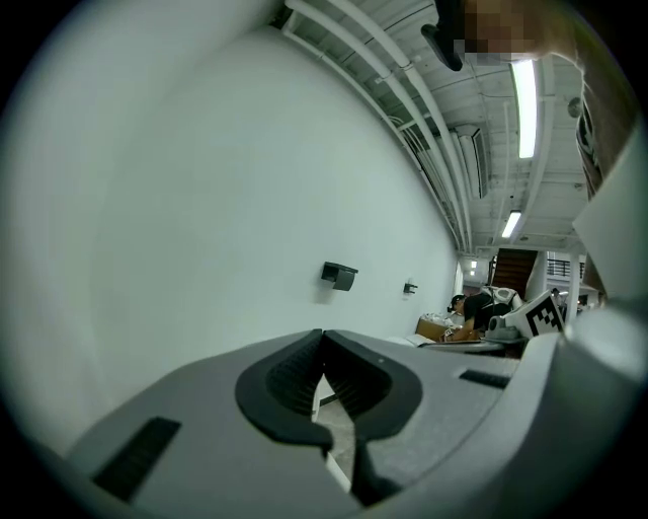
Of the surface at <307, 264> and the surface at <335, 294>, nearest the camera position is the surface at <307, 264>.
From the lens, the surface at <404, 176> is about 138.2 centimeters away.
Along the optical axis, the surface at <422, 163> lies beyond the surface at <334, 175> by 73.7 centimeters.
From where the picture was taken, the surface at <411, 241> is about 154.3 centimeters away.
